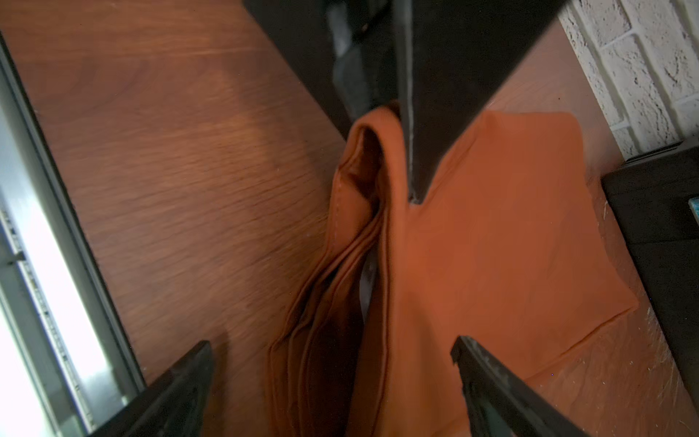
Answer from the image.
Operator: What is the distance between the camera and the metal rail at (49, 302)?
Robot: 3.3 inches
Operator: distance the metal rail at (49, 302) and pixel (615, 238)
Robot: 22.4 inches
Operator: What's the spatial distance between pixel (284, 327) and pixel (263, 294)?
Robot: 0.7 inches
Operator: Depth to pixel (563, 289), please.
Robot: 9.5 inches
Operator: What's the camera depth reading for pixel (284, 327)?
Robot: 4.6 inches
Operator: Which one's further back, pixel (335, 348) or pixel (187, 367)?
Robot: pixel (335, 348)
